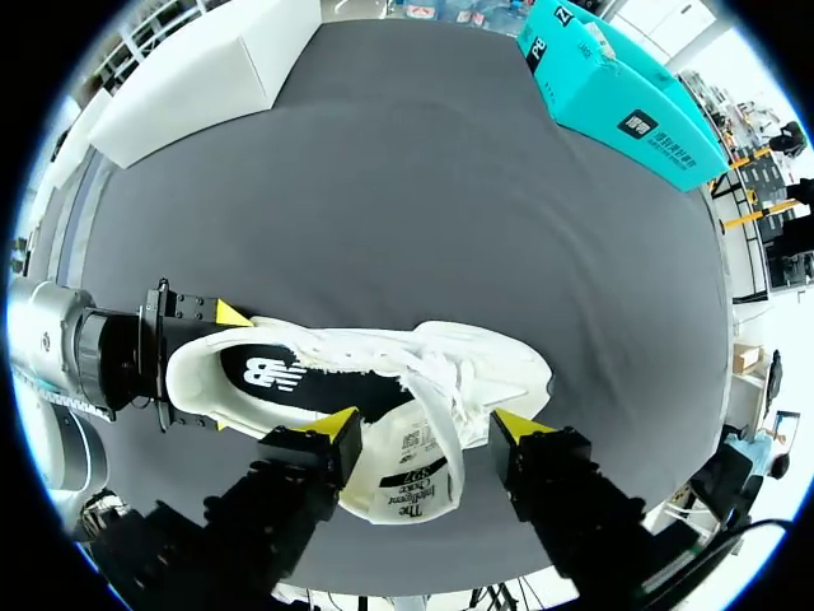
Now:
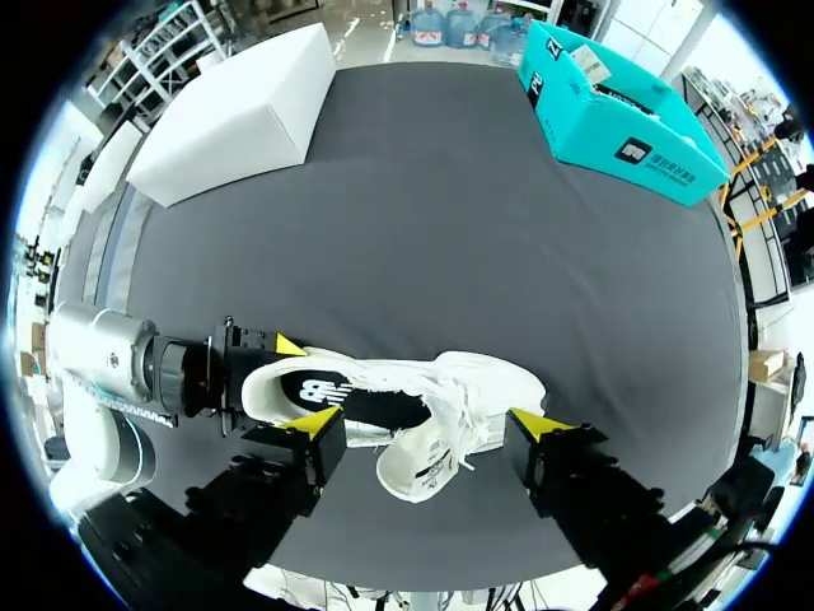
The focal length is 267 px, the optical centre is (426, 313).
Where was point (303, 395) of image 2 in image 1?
[248, 377]
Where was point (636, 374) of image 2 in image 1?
[634, 357]
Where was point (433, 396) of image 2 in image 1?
[416, 377]
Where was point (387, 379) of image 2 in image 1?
[351, 355]
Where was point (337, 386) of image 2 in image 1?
[288, 365]
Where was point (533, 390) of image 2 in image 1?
[538, 369]
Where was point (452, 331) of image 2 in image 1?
[432, 302]
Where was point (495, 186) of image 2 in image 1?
[489, 139]
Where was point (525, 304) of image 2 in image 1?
[521, 270]
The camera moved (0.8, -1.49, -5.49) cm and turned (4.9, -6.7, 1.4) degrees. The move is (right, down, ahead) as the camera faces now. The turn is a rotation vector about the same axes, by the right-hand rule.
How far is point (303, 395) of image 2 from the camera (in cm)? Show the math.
Same point in image 1: (248, 377)
Lens distortion: too large to triangulate
Estimated depth ≈ 24.9 cm
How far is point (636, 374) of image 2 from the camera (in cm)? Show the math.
Same point in image 1: (634, 357)
Lens distortion: too large to triangulate
Estimated depth ≈ 29.5 cm
